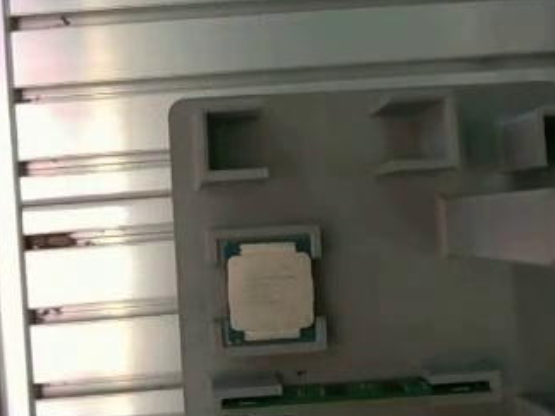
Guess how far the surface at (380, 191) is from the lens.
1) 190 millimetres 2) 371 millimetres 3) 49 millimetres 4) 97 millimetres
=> 2) 371 millimetres
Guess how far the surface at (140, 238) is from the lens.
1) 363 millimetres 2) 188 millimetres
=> 1) 363 millimetres
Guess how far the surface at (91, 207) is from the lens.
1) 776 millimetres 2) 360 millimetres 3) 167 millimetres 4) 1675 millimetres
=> 2) 360 millimetres
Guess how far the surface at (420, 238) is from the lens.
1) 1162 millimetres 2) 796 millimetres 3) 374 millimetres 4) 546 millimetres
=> 3) 374 millimetres
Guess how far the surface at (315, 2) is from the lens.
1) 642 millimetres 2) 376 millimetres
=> 2) 376 millimetres
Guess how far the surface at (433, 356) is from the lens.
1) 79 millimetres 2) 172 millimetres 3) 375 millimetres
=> 3) 375 millimetres
